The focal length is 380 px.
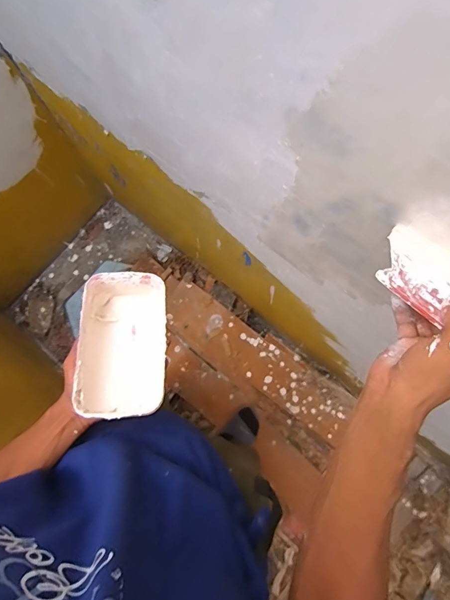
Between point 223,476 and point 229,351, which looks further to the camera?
point 229,351

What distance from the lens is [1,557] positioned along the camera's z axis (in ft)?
0.899

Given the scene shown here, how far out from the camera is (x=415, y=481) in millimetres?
1354

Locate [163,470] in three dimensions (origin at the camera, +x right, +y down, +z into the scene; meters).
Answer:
(-0.073, 0.200, 0.466)

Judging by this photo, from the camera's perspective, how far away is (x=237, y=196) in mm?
645

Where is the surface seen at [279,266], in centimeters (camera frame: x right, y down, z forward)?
(11.7, -7.5, 79.7)

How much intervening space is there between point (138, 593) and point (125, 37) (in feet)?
1.897

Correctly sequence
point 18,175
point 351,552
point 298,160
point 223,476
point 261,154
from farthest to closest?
point 18,175
point 223,476
point 261,154
point 298,160
point 351,552

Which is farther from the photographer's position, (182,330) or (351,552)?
(182,330)

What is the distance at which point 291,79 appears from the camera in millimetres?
328

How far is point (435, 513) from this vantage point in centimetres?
129.1

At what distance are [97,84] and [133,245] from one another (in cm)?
89.5

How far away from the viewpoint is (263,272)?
42.77 inches

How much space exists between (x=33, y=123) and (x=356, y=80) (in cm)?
103.9

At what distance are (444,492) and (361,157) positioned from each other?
4.664ft

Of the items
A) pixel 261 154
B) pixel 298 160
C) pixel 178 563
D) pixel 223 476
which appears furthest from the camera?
pixel 223 476

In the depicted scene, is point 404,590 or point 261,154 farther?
point 404,590

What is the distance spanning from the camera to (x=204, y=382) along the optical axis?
4.691 ft

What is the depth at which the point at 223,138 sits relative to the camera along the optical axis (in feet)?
1.653

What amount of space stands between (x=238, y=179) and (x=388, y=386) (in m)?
0.386

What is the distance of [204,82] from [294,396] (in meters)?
1.210

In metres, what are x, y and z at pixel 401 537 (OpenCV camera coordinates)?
(0.597, 0.794, 1.341)

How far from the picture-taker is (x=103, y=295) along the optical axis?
56.1cm
